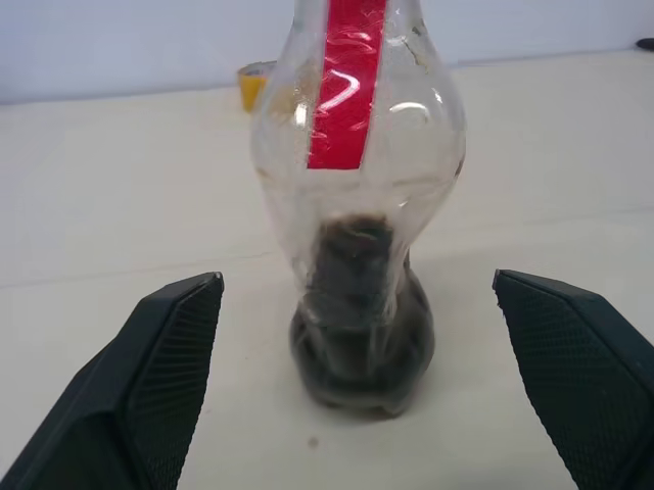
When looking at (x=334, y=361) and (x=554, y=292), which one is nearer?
(x=554, y=292)

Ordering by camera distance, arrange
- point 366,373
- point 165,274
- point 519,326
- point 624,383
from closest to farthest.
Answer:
point 624,383 < point 519,326 < point 366,373 < point 165,274

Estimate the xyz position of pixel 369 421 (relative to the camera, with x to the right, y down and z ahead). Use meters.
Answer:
(0.015, 0.062, 0.144)

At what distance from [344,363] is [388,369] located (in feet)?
0.052

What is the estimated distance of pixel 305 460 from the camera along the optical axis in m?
0.129

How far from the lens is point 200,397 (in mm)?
82

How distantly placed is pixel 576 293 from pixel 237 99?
468 millimetres

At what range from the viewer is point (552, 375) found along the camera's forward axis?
0.078m

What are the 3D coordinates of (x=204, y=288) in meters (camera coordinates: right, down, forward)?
(-0.026, 0.009, 0.088)

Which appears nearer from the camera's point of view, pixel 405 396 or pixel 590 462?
pixel 590 462

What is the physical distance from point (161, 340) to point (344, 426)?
0.309ft

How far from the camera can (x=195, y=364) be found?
0.080 m

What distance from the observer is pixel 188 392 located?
0.248ft

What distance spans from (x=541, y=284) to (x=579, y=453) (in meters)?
0.032

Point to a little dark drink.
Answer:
(360, 347)

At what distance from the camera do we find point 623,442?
0.061 meters

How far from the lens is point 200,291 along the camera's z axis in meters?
0.086

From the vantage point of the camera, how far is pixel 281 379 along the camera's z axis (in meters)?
0.154
